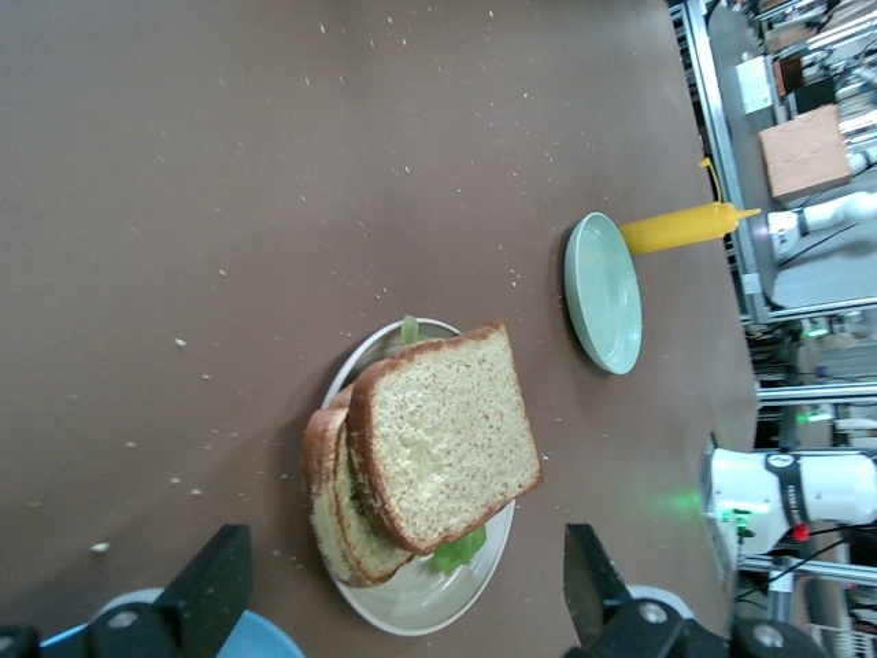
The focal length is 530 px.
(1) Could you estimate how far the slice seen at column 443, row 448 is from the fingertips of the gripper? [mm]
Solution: 135 mm
